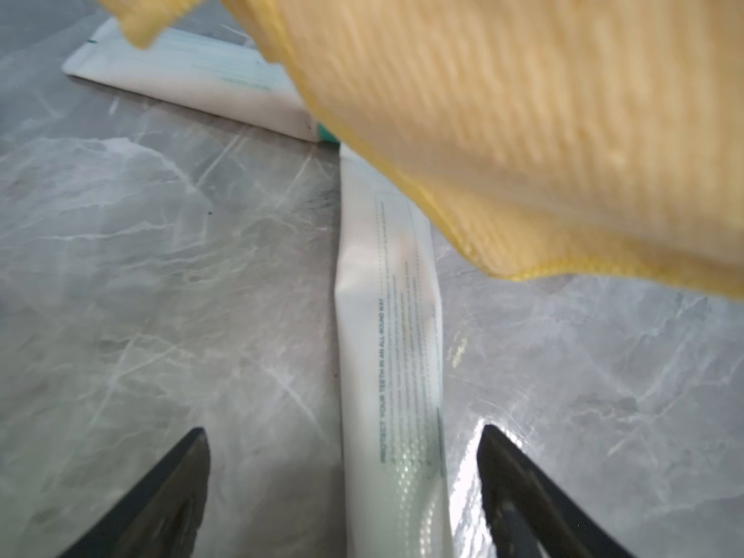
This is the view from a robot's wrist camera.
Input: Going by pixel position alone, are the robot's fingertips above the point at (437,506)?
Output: Yes.
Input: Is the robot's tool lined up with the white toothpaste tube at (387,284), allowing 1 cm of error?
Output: no
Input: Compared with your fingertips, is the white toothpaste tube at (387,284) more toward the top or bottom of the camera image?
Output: Top.
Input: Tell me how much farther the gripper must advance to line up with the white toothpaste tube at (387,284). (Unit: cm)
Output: 5.3 cm forward.
